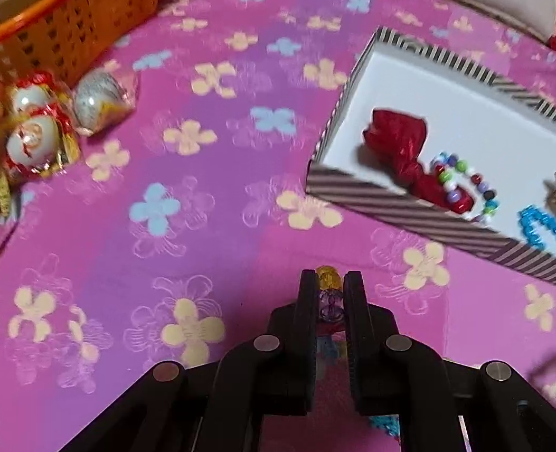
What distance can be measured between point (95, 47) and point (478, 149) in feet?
1.457

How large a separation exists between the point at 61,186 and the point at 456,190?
0.313m

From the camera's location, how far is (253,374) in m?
0.071

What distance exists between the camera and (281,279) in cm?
20.1

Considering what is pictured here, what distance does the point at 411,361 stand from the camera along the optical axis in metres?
0.068

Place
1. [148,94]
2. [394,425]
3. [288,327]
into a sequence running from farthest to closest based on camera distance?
1. [148,94]
2. [394,425]
3. [288,327]

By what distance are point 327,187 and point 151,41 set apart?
11.88 inches

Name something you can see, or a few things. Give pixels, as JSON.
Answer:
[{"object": "orange basket", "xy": [68, 17]}, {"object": "beaded bracelet", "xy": [330, 309]}]

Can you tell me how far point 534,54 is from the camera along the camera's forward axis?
0.396m

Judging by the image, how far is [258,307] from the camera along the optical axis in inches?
7.56

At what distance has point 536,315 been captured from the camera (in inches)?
7.29

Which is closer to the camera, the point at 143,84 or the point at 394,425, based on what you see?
the point at 394,425

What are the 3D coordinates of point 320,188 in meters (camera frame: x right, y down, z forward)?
(0.029, -0.025, 0.219)

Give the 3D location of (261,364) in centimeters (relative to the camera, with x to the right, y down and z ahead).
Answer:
(-0.5, 3.3, 7.4)

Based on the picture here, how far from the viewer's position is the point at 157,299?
191 mm

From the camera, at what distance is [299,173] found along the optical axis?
0.793ft

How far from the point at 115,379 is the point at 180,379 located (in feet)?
0.439

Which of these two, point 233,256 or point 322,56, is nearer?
point 233,256
